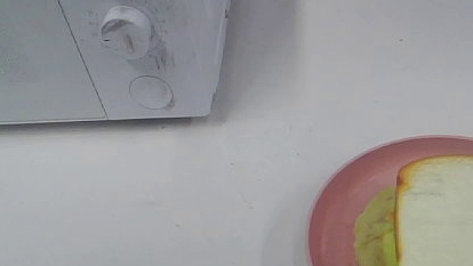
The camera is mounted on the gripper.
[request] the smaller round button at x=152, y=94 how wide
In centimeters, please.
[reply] 3.6 cm
